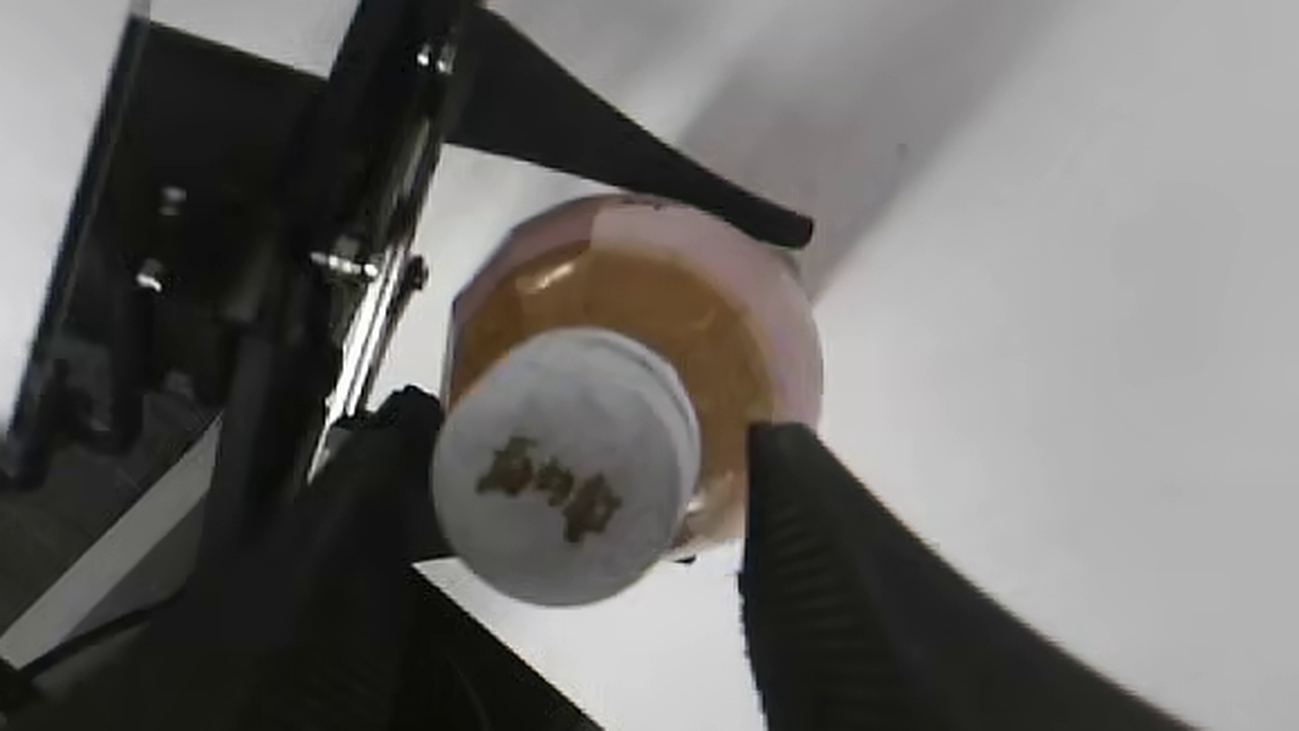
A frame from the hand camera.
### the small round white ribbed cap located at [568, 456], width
approximately 32 millimetres

